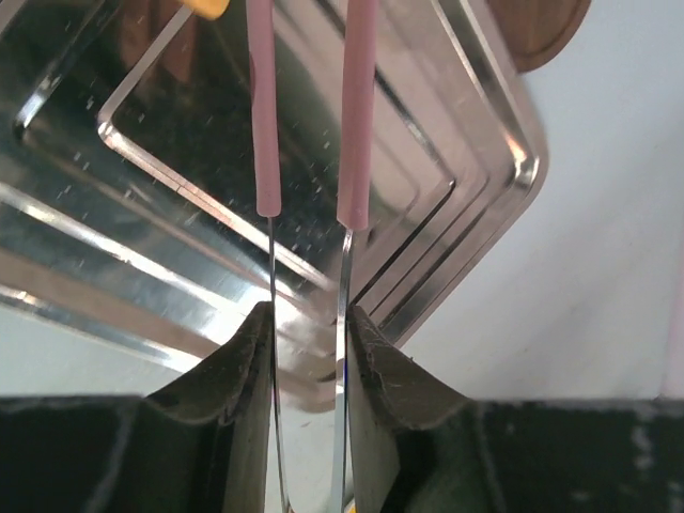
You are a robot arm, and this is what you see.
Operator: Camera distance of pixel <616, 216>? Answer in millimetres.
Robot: 467 mm
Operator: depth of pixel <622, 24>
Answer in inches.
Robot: 12.9 in
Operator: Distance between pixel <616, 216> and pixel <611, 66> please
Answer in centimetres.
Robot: 17.3 cm
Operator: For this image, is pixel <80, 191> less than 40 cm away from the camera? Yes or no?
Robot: Yes
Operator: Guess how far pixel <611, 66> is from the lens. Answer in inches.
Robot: 13.6 in
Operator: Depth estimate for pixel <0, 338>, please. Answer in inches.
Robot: 8.3 in
